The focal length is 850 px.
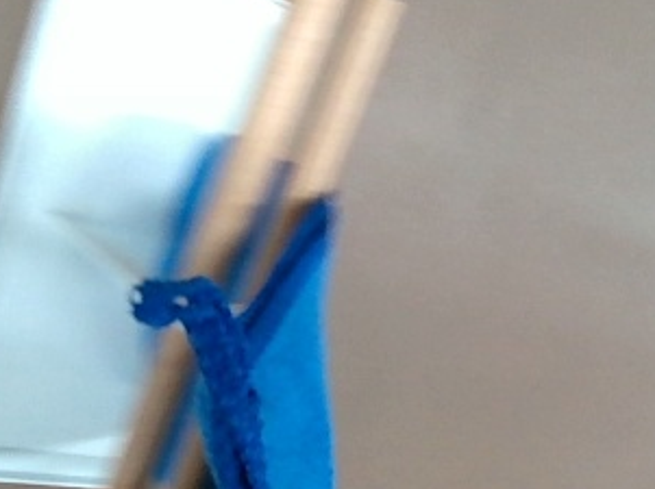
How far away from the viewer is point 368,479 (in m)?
0.51

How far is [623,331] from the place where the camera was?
61.8cm

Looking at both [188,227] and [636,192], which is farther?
[636,192]

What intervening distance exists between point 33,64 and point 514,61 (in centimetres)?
26.6

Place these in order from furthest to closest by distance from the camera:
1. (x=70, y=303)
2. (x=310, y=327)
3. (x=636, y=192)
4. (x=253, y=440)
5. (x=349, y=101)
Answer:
(x=636, y=192) → (x=70, y=303) → (x=349, y=101) → (x=310, y=327) → (x=253, y=440)

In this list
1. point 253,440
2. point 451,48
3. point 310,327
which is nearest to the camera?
point 253,440

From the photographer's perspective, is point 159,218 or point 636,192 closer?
point 159,218

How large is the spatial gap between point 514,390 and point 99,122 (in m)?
0.33

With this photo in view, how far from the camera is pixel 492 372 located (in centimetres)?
54.8

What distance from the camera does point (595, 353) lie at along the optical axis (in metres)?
0.60

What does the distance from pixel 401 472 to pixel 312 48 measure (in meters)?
0.33

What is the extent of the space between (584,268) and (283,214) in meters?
0.34

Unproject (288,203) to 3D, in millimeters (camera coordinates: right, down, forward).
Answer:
(-13, -13, 294)

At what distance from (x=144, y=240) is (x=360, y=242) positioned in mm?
124

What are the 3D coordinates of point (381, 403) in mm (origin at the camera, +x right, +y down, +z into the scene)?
(33, 96, 499)

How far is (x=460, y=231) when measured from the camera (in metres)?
0.50

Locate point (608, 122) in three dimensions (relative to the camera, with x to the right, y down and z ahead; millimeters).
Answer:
(180, -77, 549)

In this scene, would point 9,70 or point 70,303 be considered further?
point 70,303

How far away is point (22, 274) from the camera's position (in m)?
0.36

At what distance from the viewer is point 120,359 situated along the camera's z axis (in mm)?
396

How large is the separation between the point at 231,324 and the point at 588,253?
0.46 m

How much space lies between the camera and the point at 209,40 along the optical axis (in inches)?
15.12

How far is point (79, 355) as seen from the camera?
386 millimetres
